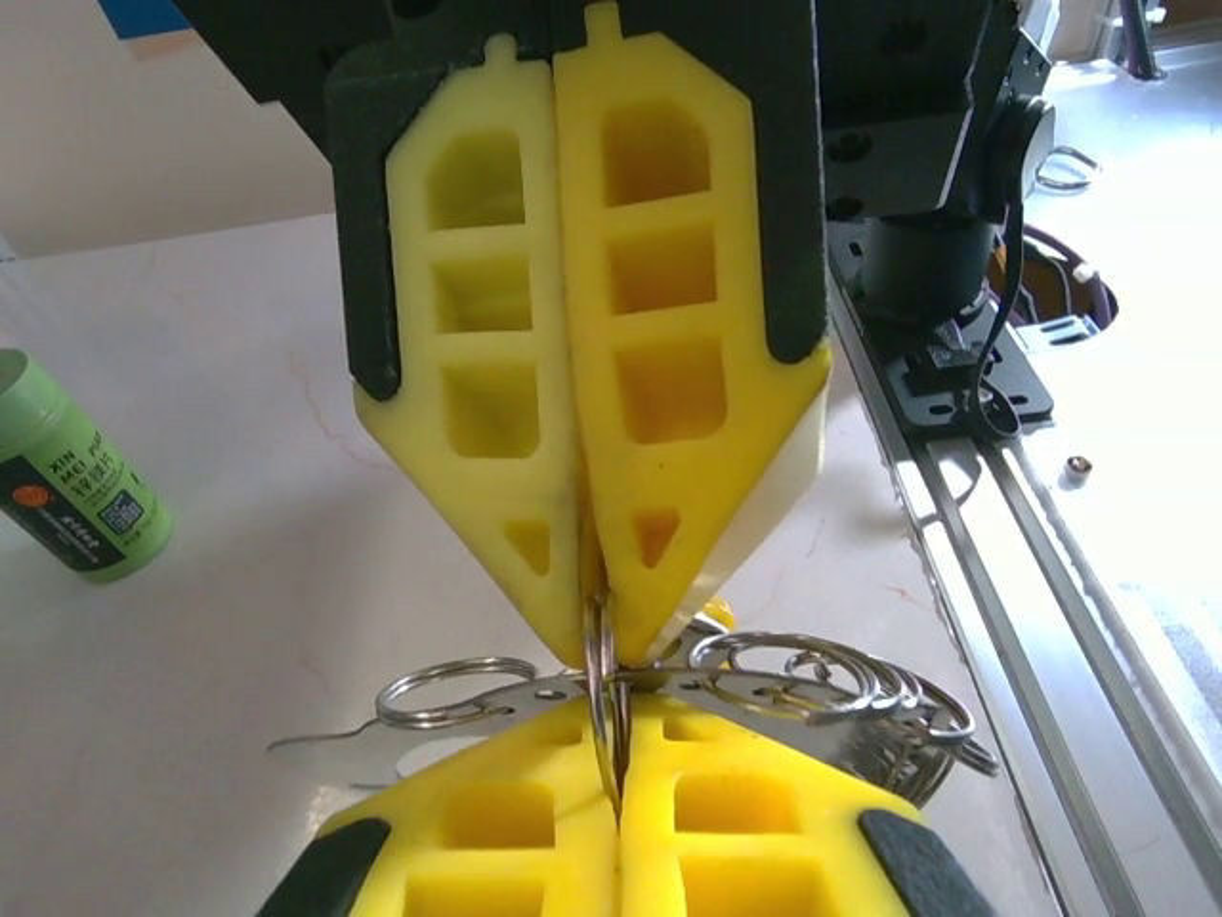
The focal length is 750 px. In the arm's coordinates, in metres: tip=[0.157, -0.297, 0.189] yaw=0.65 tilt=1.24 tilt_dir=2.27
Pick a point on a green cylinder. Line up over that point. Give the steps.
Green cylinder: at (69, 488)
Spot straight below the gripper: (624, 737)
Offset right in the picture ≈ -0.259 m
Offset up in the picture ≈ 0.181 m
Picture right, in the arm's axes = (cos(yaw), sin(yaw)) = (cos(0.65), sin(0.65)) = (0.796, 0.605)
Picture up, in the arm's axes = (-sin(yaw), cos(yaw)) = (-0.605, 0.796)
Move = offset right × picture right + offset up × picture up = -0.259 × (0.796, 0.605) + 0.181 × (-0.605, 0.796) = (-0.316, -0.013) m
Target = tip + move = (0.157, -0.297) + (-0.316, -0.013) = (-0.159, -0.310) m
Length of the move = √((-0.316)² + (-0.013)²) = 0.316 m
Already lined up (within 0.02 m)? 0.316 ≥ 0.02, so no
